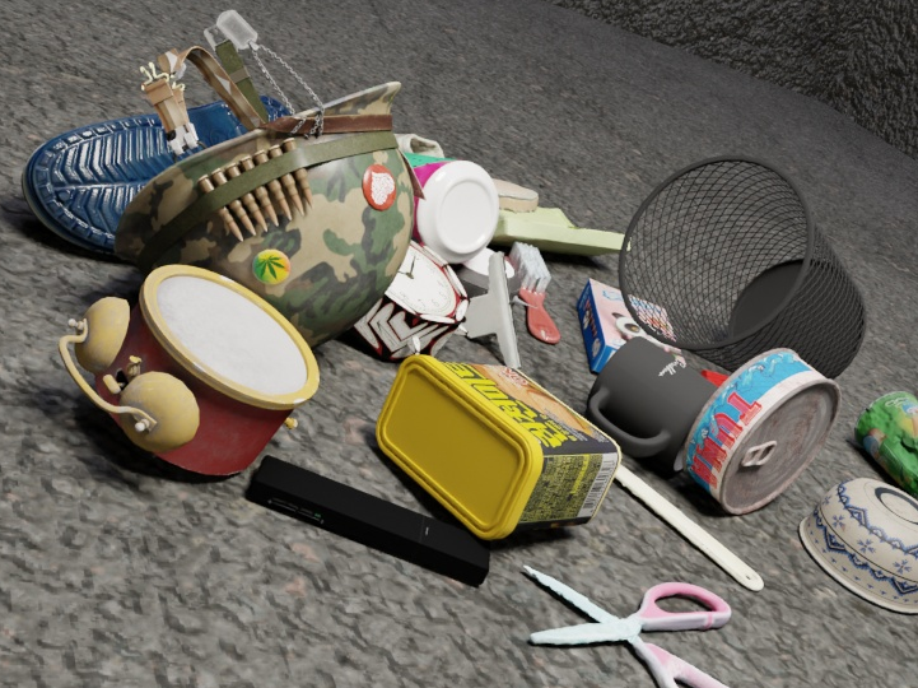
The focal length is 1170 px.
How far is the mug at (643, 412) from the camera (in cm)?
93.1
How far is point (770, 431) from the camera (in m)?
0.890
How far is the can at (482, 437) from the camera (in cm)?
77.6
